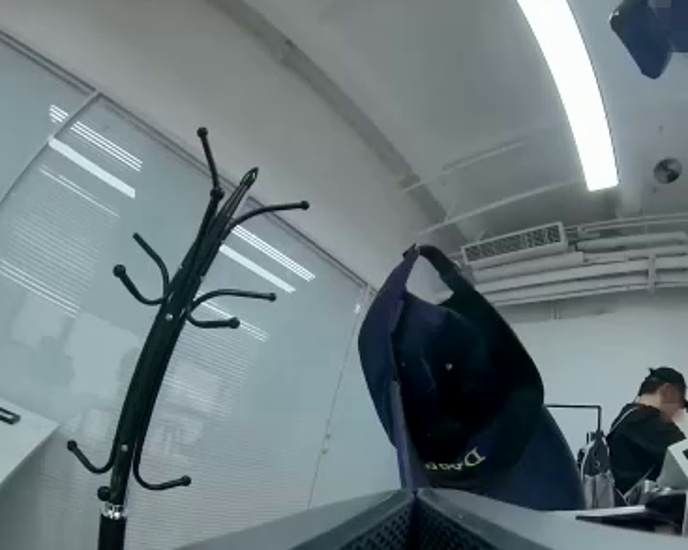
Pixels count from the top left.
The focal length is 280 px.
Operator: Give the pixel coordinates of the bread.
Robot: I can't find the bread in this picture.
